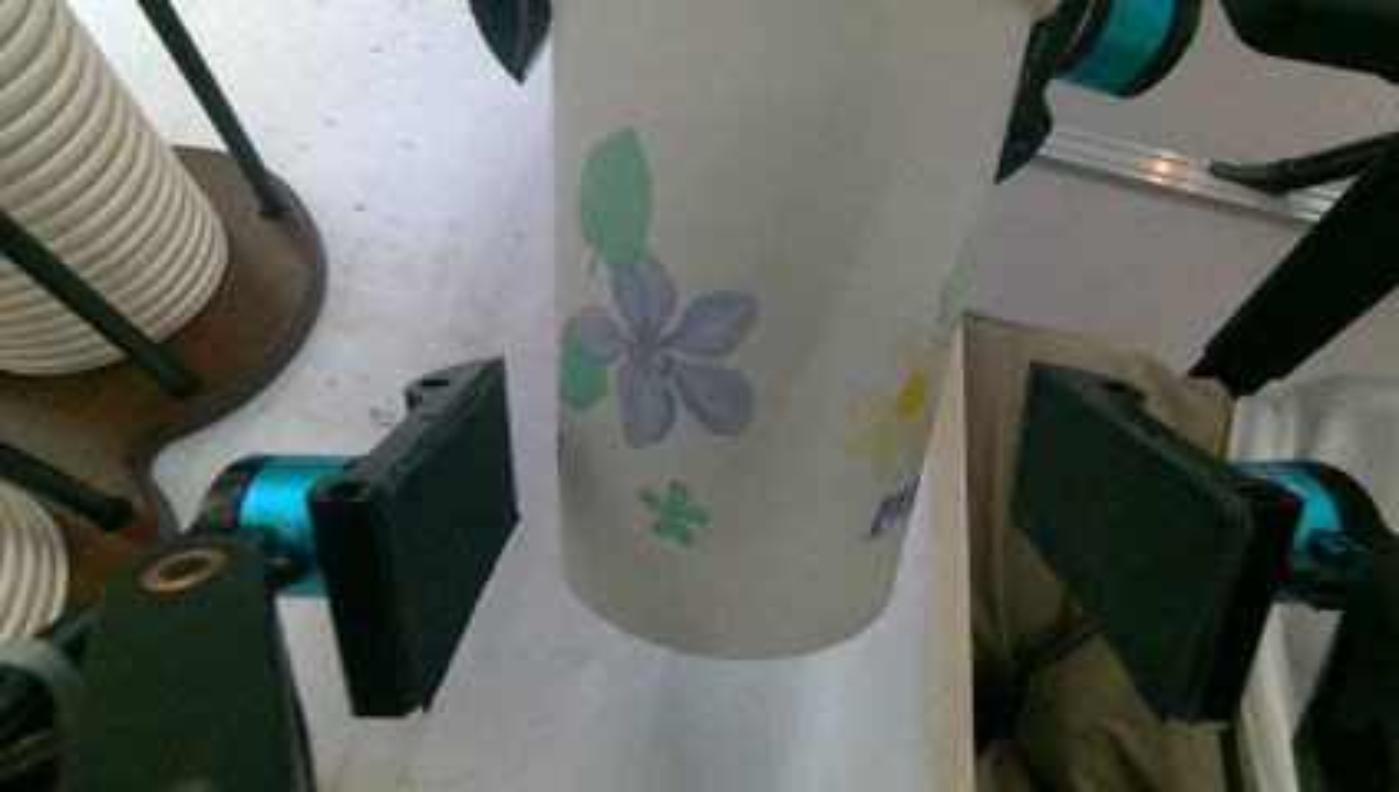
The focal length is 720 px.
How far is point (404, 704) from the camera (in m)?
0.074
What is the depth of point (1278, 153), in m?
1.196
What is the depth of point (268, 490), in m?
0.078
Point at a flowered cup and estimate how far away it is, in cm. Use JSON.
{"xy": [780, 127], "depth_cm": 7.5}
